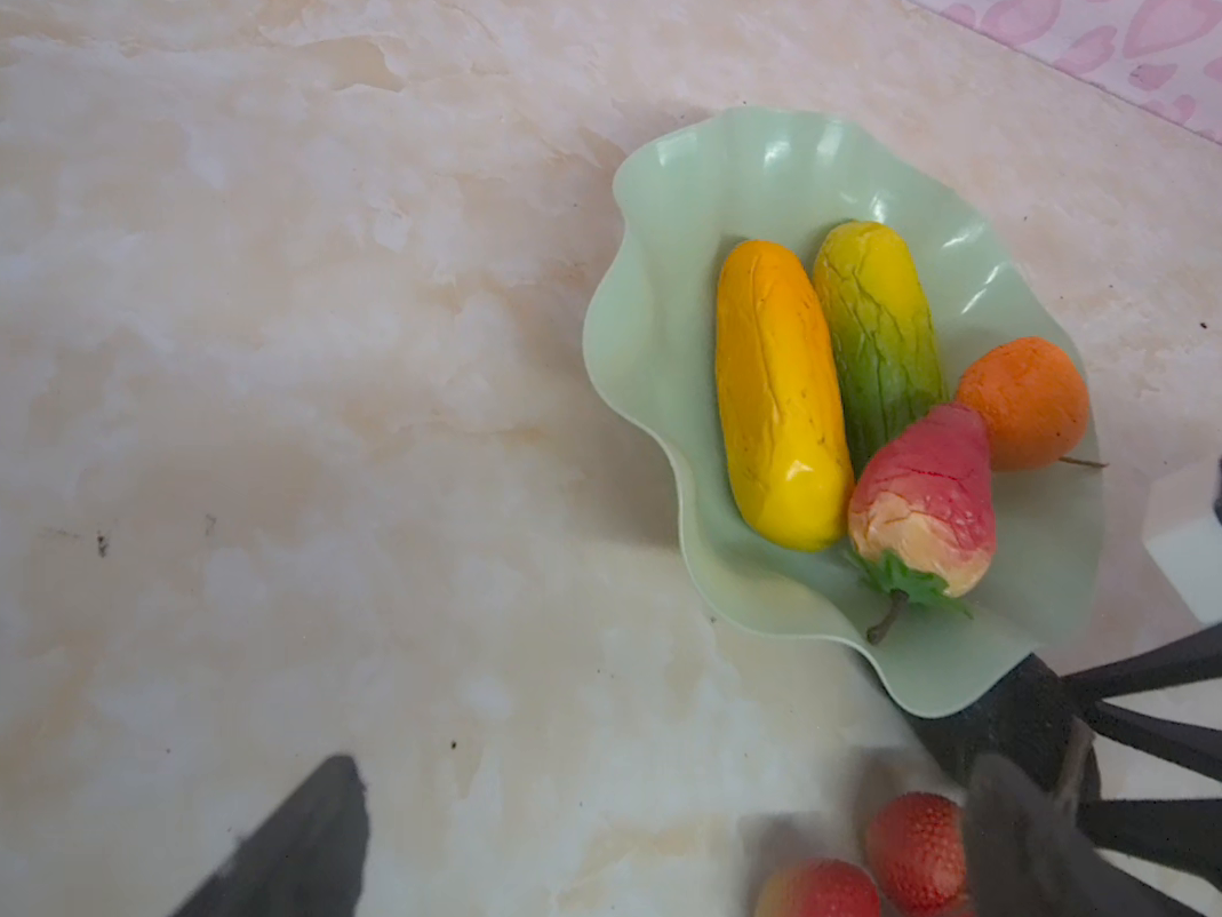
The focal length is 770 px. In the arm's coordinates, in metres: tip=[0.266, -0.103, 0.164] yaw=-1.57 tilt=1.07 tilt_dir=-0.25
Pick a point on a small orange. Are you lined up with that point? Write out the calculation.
Small orange: pixel (1019, 388)
Spot straight below the gripper: (422, 842)
Error right in the picture ≈ 0.193 m
Error up in the picture ≈ 0.143 m
Picture right, in the arm's axes = (cos(yaw), sin(yaw)) = (cos(-1.57), sin(-1.57)) = (0.001, -1.000)
Picture up, in the arm's axes = (-sin(yaw), cos(yaw)) = (1.000, 0.001)
Move = error right × picture right + error up × picture up = 0.193 × (0.001, -1.000) + 0.143 × (1.000, 0.001) = (0.143, -0.193) m
Goal = tip + move = (0.266, -0.103) + (0.143, -0.193) = (0.409, -0.296) m
Length of the move = √(0.143² + (-0.193)²) = 0.240 m
Lined up (within 0.02 m)? 0.240 ≥ 0.02, so no
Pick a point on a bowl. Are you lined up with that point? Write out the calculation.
Bowl: pixel (759, 174)
Spot straight below the gripper: (422, 842)
Error right in the picture ≈ 0.098 m
Error up in the picture ≈ 0.234 m
Picture right, in the arm's axes = (cos(yaw), sin(yaw)) = (cos(-1.57), sin(-1.57)) = (0.001, -1.000)
Picture up, in the arm's axes = (-sin(yaw), cos(yaw)) = (1.000, 0.001)
Move = error right × picture right + error up × picture up = 0.098 × (0.001, -1.000) + 0.234 × (1.000, 0.001) = (0.234, -0.098) m
Goal = tip + move = (0.266, -0.103) + (0.234, -0.098) = (0.500, -0.201) m
Length of the move = √(0.234² + (-0.098)²) = 0.254 m
Lined up (within 0.02 m)? 0.254 ≥ 0.02, so no
